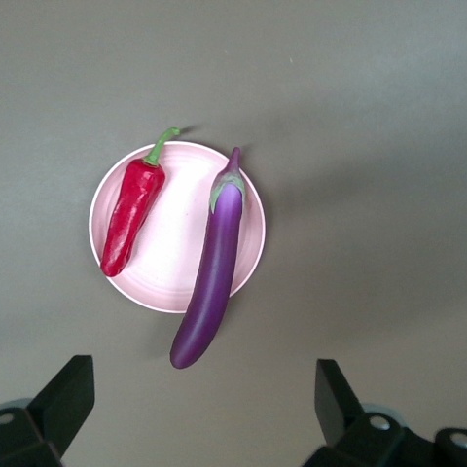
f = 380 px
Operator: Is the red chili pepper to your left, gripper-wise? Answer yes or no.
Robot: yes
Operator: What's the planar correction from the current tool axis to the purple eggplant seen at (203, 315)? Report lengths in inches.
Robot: To center the purple eggplant seen at (203, 315) on the tool axis, the gripper moves 0.7 in to the left and 1.7 in down.
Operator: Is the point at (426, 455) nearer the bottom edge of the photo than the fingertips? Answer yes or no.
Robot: Yes.
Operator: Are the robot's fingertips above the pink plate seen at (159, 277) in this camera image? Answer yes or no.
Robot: No.
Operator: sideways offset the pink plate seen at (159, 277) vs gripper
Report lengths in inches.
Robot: Roughly 3.0 in to the left for the pink plate.
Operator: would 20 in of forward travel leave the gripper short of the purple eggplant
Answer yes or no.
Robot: no
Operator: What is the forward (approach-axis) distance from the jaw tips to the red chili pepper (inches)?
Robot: 9.5 in more.
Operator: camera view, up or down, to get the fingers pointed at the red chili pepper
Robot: Direction: up.
